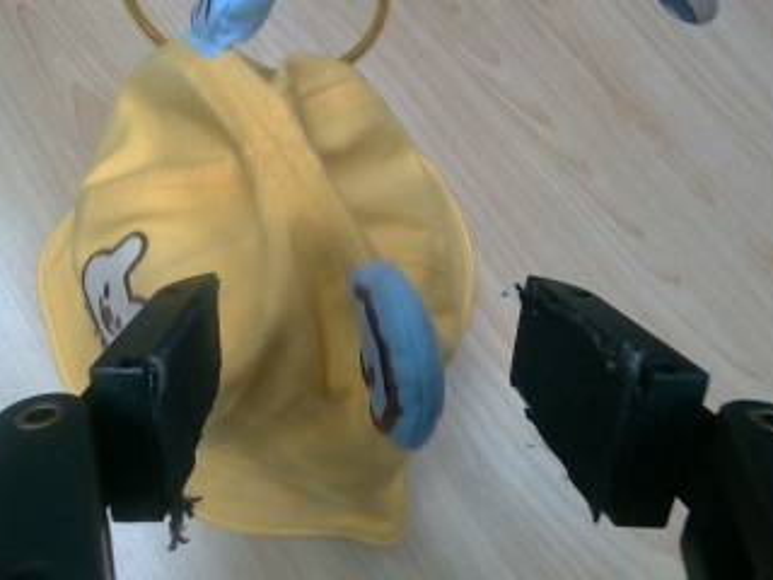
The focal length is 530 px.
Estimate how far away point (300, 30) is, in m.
0.304
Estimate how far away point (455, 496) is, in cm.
24.7
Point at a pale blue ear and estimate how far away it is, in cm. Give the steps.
Location: (216, 30)
Edge pixels: (189, 29), (257, 29)
Size in pixels = 257 - 189 = 68 px
Physical size ≈ 2.0 cm
Depth = focal length × physical size / size in pixels = 530 × 2.0 / 68 = 15.6 cm
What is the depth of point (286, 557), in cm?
22.8
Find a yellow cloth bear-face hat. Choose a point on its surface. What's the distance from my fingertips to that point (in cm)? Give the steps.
Where the fingertips would meet: at (357, 320), depth ≈ 11.2 cm
Yellow cloth bear-face hat: at (264, 184), depth ≈ 13.0 cm
Ahead = object depth - fingertip depth = 13.0 - 11.2 = 1.8 cm
Right of the fingertips ≈ -2.1 cm
Down from the fingertips ≈ -3.2 cm
Total distance = √(ahead² + right² + down²) = √(1.8² + (-2.1)² + (-3.2)²) = 4.2 cm
